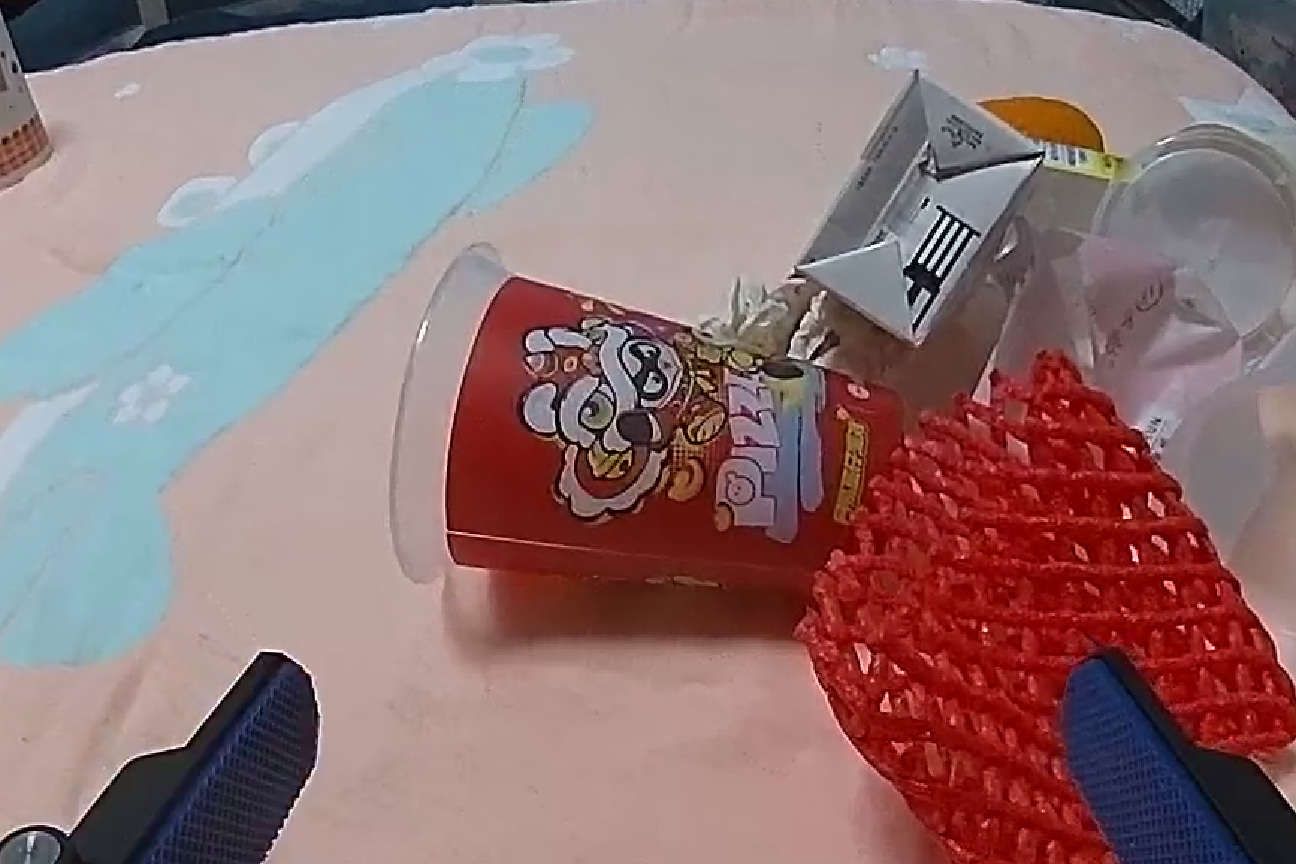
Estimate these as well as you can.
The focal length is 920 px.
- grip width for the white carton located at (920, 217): 4.2cm
